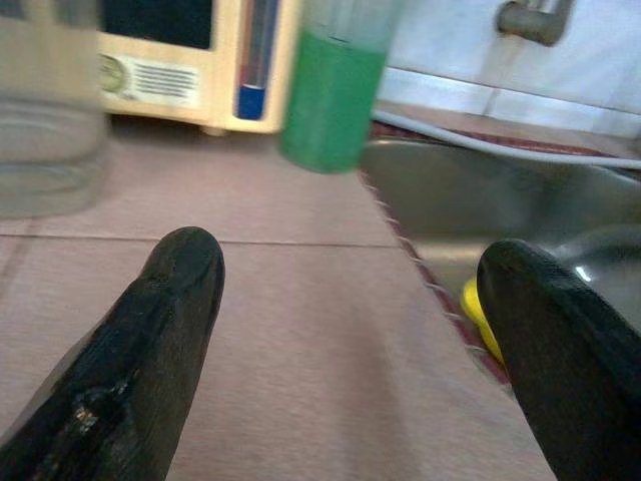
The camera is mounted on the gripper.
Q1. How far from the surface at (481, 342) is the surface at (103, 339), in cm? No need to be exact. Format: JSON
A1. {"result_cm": 17}

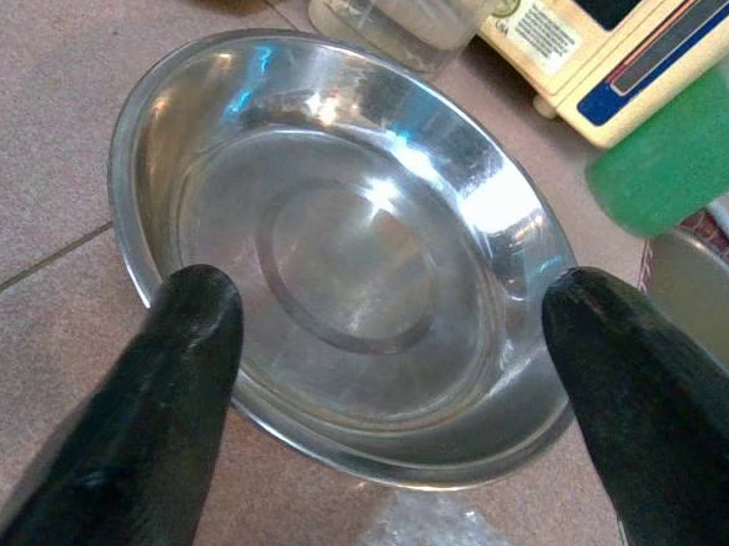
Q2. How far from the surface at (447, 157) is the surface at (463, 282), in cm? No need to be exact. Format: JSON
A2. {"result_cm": 5}

